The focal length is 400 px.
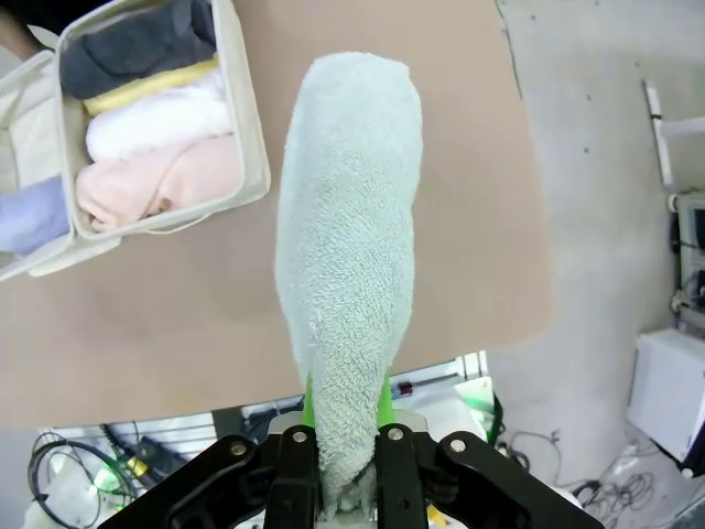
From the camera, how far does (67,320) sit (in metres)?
0.53

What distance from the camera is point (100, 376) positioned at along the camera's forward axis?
54.6 centimetres

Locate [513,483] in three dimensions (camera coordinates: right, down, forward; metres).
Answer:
(0.039, 0.050, 0.082)

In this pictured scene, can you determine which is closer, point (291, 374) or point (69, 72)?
point (69, 72)

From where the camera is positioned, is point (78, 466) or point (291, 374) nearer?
point (291, 374)

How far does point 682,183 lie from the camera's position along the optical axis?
1460 millimetres

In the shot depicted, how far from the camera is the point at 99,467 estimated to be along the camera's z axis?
698mm

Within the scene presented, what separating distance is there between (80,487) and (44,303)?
426 millimetres

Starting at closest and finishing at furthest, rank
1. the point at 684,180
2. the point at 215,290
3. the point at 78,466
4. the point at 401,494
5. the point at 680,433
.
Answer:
the point at 401,494 < the point at 215,290 < the point at 78,466 < the point at 680,433 < the point at 684,180

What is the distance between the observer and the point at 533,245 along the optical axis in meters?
0.54

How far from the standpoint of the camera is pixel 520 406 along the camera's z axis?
1604 millimetres

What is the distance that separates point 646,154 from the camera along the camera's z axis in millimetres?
1438

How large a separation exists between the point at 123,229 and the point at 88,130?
0.535ft

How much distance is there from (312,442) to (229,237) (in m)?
0.45

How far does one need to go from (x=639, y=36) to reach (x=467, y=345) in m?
1.92

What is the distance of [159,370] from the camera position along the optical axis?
0.55 meters

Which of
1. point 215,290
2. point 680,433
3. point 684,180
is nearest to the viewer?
point 215,290

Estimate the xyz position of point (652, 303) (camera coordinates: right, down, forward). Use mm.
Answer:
(1445, 149, 1552)

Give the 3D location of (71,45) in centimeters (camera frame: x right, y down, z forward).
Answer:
(-33.4, -26.9, 33.5)

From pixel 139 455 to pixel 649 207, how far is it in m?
2.09

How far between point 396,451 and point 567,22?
190.5 cm

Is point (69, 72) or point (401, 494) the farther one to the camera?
point (69, 72)

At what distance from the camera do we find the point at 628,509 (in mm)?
1810
